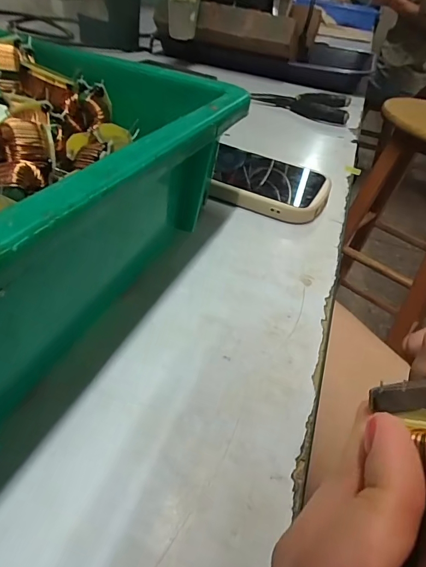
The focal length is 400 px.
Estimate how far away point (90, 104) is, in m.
0.24
